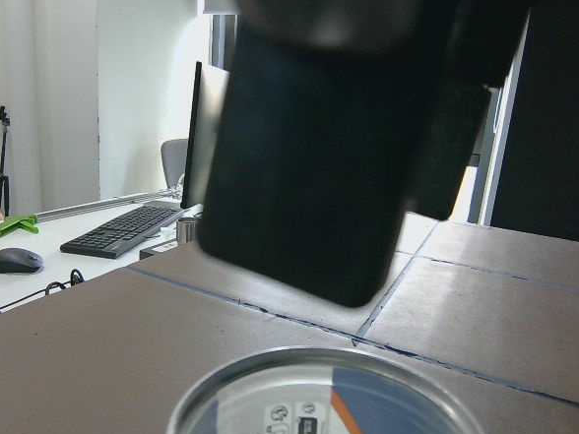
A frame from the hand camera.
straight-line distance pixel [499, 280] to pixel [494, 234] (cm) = 36.4
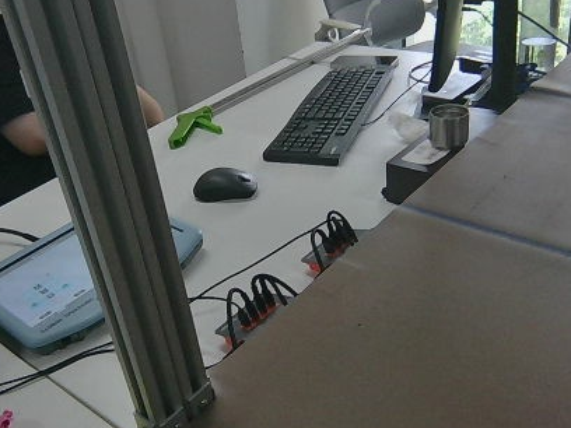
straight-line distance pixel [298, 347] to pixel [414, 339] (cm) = 10.7
